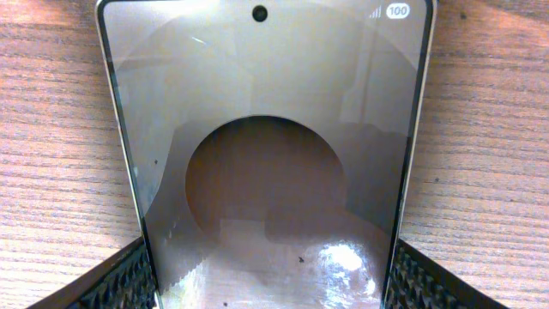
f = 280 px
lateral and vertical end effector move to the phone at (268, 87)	left: 0.001 metres; up: 0.056 metres
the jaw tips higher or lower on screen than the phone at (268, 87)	lower
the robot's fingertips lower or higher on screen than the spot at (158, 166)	lower
